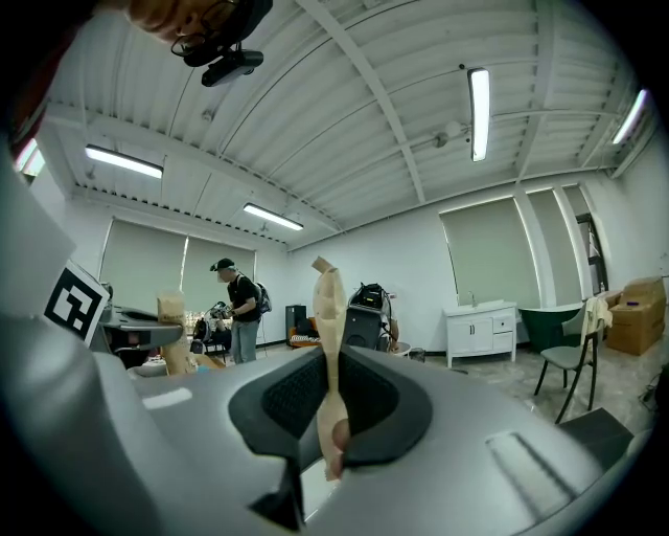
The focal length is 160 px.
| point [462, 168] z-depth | 1.76 m |
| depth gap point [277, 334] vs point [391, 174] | 1.72 m |
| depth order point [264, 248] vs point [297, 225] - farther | Point [264, 248] |
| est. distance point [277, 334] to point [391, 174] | 4.25 m |
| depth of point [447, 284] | 2.22 m |
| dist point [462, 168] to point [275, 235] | 4.07 m |
